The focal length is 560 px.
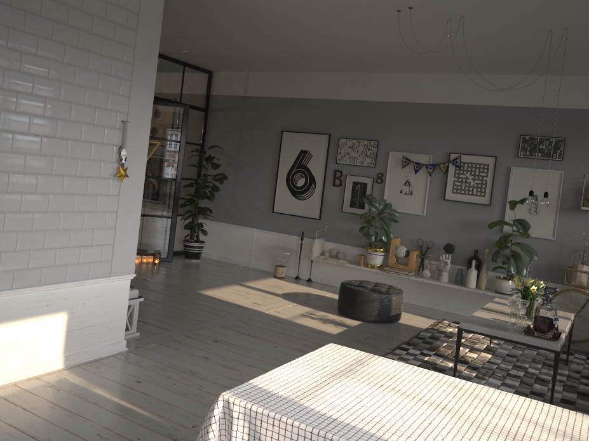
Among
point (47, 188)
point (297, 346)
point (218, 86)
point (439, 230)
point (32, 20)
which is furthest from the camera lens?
point (218, 86)

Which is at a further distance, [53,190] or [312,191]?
[312,191]

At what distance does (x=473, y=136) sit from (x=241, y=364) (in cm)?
427

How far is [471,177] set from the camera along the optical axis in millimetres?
6974

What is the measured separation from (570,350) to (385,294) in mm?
1959

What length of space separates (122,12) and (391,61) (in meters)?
3.79

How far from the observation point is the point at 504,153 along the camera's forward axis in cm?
679

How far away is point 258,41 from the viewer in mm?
6494

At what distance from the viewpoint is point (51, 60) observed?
345 centimetres

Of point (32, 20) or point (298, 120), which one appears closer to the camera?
point (32, 20)

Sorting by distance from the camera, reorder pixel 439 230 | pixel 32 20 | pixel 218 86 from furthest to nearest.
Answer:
pixel 218 86 → pixel 439 230 → pixel 32 20

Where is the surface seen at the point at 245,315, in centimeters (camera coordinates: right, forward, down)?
(-50, 582, 97)

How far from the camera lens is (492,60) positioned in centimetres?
610

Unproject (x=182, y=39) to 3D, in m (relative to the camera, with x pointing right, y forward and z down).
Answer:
(-1.39, 6.84, -2.25)

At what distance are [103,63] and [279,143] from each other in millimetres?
4738

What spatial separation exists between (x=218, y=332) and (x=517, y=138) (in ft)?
13.8

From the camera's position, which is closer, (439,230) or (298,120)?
(439,230)

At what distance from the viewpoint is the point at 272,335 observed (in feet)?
17.2

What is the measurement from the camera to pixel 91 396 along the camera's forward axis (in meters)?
3.52

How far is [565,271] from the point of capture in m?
6.26

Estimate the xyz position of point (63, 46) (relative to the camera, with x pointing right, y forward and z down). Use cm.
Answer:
(-146, 350, -110)

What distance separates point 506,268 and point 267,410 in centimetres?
550

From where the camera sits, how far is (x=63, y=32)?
3.48m
